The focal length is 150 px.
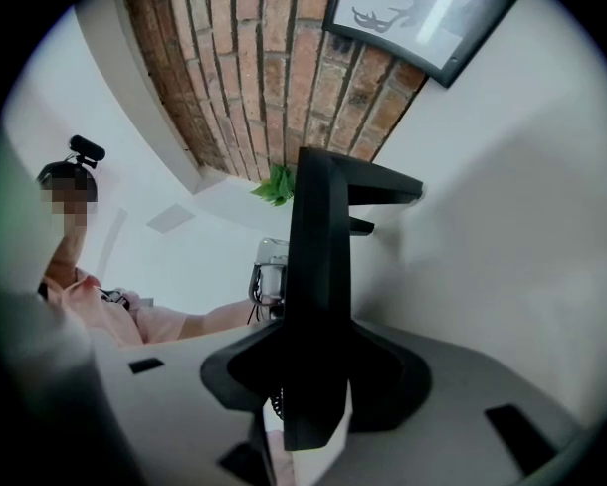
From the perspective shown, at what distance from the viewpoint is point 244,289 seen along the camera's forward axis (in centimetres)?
64.1

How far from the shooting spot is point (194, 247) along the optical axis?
27.02 inches

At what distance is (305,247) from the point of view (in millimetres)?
97

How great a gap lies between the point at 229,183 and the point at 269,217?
25.7 cm

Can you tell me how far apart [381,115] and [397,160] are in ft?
0.36

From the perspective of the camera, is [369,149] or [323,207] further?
[369,149]

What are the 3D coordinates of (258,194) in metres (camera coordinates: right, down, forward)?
(-0.149, -0.157, 0.470)

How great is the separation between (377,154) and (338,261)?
1.123 ft

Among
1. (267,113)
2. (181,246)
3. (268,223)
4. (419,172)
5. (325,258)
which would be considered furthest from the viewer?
(181,246)

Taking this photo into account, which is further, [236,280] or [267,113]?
[236,280]

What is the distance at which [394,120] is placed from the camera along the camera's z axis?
0.692ft

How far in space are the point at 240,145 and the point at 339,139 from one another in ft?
1.10

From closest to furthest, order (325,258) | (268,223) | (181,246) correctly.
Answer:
(325,258), (268,223), (181,246)

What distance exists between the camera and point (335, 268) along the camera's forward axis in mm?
96

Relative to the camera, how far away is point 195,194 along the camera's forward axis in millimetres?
604

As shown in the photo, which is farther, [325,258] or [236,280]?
[236,280]

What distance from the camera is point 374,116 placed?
0.730 ft

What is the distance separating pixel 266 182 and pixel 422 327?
1.618ft

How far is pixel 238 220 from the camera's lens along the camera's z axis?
0.59m

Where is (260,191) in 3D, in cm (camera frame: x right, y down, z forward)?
(-14.0, -16.4, 46.2)

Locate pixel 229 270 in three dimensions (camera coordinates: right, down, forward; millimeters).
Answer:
(-347, 127, 662)

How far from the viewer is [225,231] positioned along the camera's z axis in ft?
2.32

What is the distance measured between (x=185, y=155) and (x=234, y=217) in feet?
1.10
